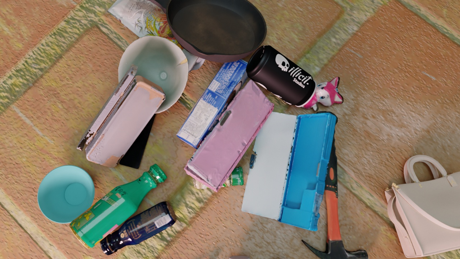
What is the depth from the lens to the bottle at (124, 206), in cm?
69.6
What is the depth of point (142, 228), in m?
0.672
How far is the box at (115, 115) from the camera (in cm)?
71.4
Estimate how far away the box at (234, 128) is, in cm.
69.1
